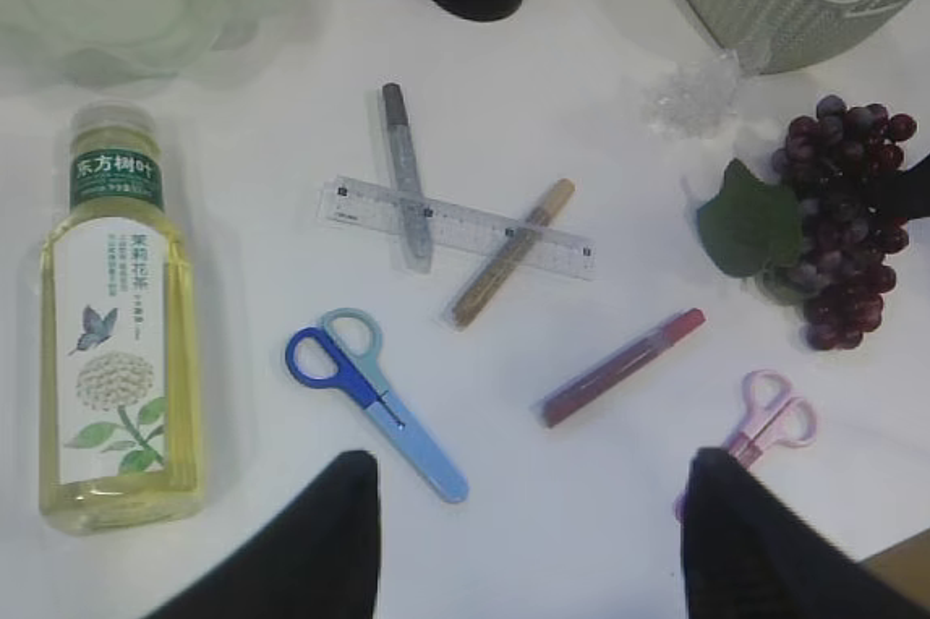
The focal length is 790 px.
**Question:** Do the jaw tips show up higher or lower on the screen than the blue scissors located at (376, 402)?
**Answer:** lower

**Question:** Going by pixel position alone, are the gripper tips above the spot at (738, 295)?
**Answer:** no

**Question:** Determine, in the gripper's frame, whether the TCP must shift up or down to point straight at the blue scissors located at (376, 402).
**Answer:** down

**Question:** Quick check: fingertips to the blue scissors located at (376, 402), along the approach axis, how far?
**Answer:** 267 millimetres

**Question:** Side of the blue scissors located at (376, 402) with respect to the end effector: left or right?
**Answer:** left

